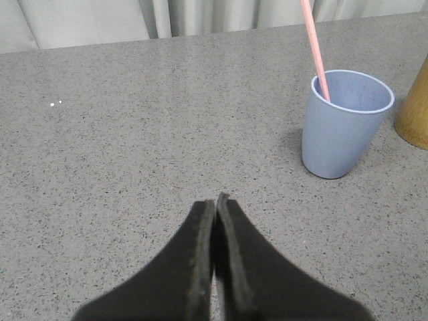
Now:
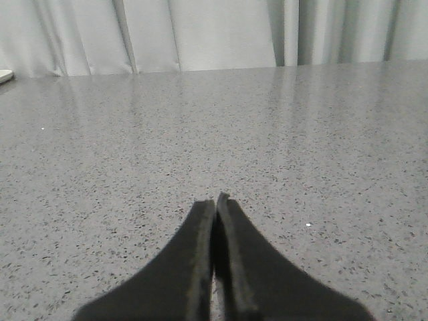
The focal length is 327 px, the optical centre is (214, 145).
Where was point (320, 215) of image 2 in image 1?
hidden
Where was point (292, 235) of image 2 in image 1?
hidden
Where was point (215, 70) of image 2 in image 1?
[81, 46]
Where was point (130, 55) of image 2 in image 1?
out of view
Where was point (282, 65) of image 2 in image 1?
[155, 37]
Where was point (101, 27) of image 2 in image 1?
out of view
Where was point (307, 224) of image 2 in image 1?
hidden
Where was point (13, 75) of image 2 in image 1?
out of view
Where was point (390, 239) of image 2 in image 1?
hidden
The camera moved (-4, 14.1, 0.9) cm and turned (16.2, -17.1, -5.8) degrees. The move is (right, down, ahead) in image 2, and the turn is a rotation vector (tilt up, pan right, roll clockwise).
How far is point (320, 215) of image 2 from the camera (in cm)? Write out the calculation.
In image 1: hidden, so can't triangulate
Estimated depth ≈ 23.6 cm
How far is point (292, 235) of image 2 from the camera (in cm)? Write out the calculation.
In image 1: hidden, so can't triangulate
Estimated depth ≈ 21.9 cm
